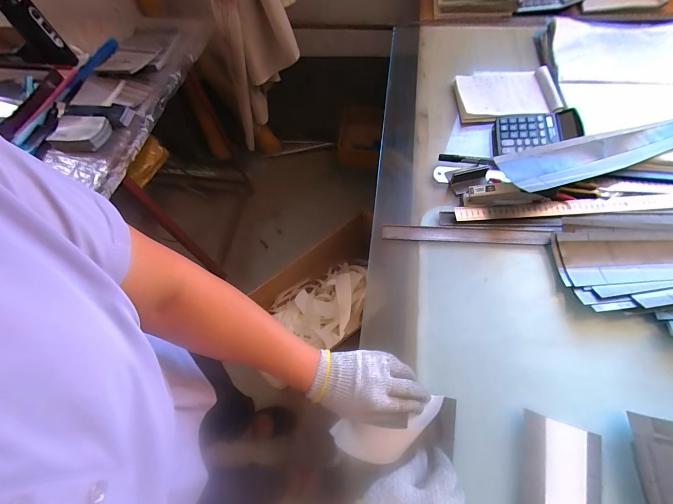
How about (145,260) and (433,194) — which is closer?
(145,260)

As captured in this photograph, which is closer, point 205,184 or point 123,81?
point 123,81

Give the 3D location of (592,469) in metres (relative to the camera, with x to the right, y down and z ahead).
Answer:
(0.328, 0.279, 0.399)

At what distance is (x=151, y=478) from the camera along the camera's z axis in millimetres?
259

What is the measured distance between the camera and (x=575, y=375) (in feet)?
1.47

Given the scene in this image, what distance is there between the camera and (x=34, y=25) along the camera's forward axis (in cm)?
91.7

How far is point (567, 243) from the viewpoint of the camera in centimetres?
53.2

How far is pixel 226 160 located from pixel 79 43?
0.68 meters

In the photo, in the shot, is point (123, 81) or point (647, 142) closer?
point (647, 142)

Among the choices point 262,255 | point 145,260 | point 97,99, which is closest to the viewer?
point 145,260

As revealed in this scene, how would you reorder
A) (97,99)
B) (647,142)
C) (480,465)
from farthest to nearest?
(97,99) → (647,142) → (480,465)

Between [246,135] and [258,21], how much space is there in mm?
499

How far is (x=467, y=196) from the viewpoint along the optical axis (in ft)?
1.88

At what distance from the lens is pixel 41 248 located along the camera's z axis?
19.3 cm

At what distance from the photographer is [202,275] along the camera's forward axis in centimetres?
34.0

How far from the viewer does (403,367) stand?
0.42 metres

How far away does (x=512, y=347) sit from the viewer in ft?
1.55

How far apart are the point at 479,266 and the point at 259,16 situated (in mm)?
1152

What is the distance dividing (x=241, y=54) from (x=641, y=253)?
4.269ft

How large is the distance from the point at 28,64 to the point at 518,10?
156.7 centimetres

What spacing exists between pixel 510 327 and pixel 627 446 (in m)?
0.18

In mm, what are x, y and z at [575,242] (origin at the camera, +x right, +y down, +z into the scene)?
(409, -16, 533)

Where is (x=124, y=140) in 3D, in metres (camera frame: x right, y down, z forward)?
(-0.552, -0.291, 0.813)
